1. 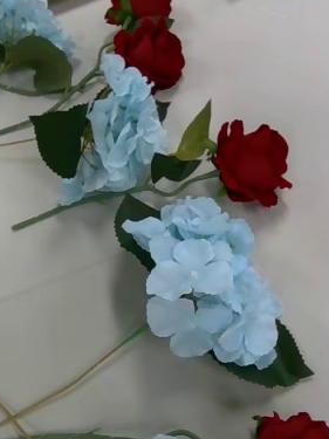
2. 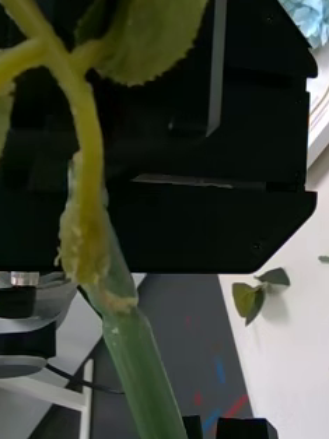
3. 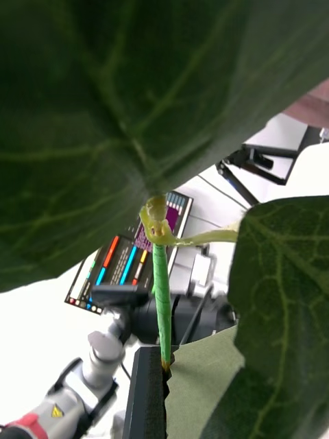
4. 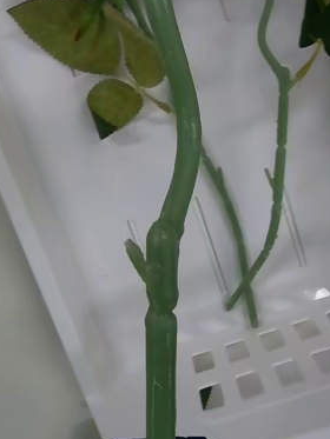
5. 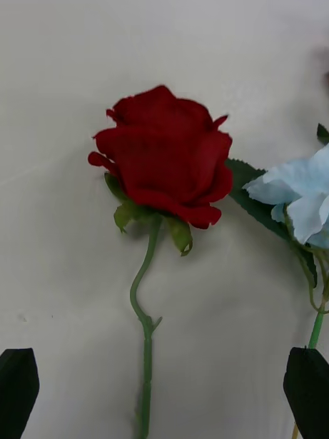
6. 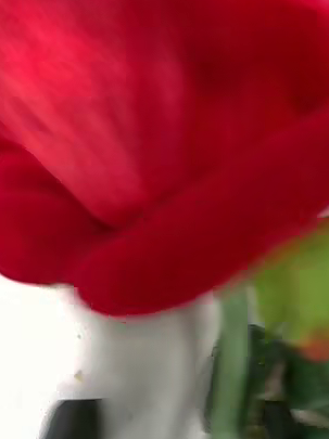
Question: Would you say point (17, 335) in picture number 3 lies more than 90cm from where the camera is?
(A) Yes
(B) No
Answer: (A)

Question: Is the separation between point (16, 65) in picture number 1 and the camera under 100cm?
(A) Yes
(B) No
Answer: (A)

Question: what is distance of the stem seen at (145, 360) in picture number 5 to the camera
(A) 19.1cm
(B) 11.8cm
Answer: (A)

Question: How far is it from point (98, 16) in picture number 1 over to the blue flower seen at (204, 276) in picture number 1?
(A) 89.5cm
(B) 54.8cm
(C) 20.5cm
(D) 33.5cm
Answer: (B)

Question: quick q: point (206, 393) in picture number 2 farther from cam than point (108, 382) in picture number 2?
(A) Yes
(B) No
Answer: (B)

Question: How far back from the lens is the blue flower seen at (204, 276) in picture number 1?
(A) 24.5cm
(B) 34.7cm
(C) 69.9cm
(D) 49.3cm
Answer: (B)

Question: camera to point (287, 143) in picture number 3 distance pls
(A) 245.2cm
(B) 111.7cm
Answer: (A)

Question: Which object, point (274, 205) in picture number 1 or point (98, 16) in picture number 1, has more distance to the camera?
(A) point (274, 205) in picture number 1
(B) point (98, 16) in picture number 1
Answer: (B)

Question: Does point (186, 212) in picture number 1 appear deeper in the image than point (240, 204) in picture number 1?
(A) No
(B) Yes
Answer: (A)

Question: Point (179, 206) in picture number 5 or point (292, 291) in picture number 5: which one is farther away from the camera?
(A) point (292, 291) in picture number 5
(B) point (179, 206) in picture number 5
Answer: (A)

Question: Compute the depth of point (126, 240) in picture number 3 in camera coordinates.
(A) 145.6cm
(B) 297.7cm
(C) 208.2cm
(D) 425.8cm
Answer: (C)

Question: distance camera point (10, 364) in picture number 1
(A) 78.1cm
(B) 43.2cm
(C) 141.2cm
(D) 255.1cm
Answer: (B)

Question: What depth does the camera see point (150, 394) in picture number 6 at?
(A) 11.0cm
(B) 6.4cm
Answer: (A)

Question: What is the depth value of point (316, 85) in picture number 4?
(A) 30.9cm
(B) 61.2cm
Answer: (A)

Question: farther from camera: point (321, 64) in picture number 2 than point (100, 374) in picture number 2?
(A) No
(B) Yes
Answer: (A)

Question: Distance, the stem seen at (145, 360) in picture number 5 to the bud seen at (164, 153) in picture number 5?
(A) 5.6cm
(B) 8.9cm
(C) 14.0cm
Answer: (C)

